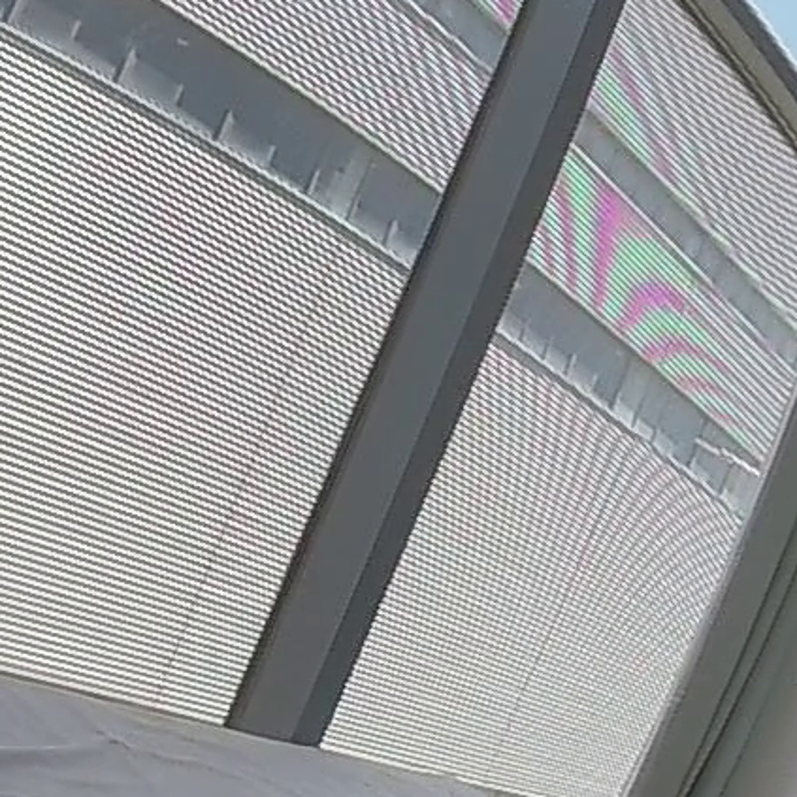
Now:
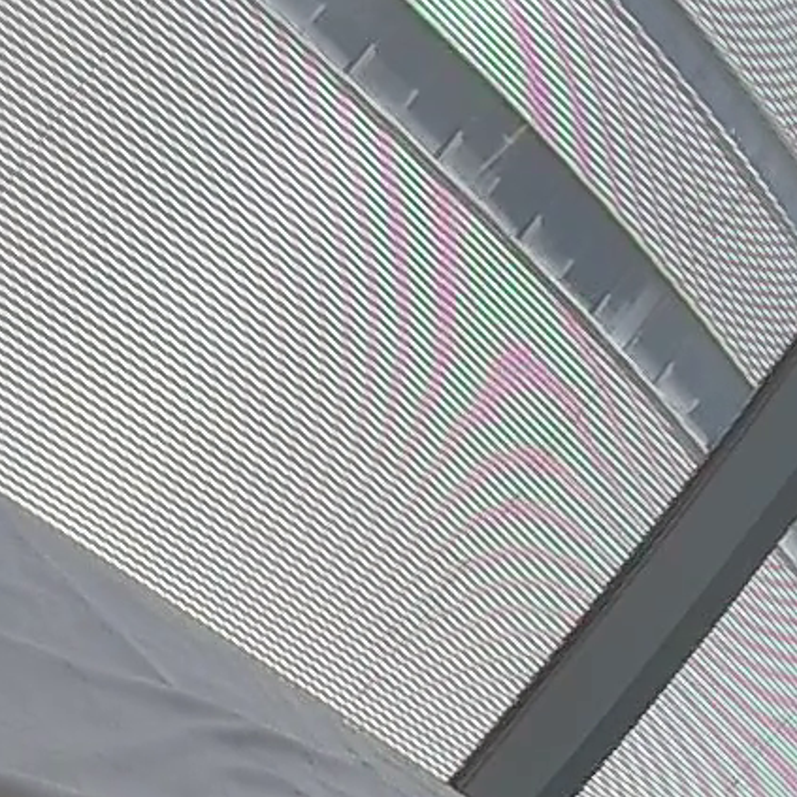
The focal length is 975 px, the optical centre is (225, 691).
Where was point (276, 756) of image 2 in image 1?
[8, 772]
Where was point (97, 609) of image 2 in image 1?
out of view
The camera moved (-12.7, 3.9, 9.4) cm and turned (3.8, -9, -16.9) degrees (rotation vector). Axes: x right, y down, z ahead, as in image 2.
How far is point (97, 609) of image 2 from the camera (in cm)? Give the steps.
Match in image 1: out of view, so can't triangulate
Estimated depth ≈ 83.1 cm
